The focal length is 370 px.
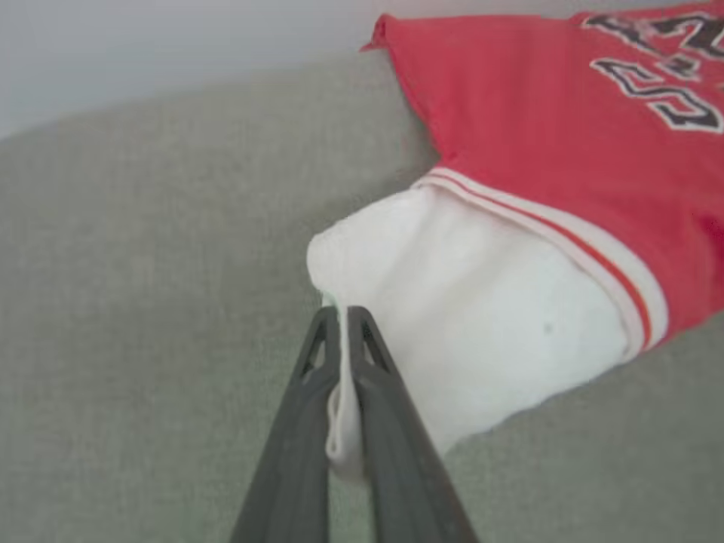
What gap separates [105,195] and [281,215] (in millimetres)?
112

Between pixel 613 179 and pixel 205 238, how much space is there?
21.8cm

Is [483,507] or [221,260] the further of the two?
[221,260]

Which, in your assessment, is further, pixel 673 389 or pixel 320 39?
pixel 320 39

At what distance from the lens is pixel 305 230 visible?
203 millimetres

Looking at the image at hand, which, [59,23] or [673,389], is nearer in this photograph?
[673,389]

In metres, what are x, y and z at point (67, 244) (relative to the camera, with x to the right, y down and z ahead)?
(-0.172, -0.016, 0.205)

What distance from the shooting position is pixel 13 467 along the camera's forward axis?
16.8 centimetres

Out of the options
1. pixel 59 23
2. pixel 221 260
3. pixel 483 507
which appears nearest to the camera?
pixel 483 507

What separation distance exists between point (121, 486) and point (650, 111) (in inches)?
13.81

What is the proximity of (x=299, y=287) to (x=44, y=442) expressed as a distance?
14.6 cm

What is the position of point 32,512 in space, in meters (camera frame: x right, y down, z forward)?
(-0.155, 0.114, 0.162)

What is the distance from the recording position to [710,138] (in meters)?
0.208

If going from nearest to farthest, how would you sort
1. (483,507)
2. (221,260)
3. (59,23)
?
(483,507) < (221,260) < (59,23)

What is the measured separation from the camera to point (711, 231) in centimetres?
18.1

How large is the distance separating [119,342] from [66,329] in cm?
3.3

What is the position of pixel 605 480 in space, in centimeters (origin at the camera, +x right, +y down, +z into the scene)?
(10.8, 9.3, 16.7)

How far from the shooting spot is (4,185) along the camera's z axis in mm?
222

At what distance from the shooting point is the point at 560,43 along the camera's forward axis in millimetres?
253

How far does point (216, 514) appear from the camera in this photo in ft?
0.530

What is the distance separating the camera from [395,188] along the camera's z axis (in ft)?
0.695

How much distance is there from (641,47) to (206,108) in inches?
12.31

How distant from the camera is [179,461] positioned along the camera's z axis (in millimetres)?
168
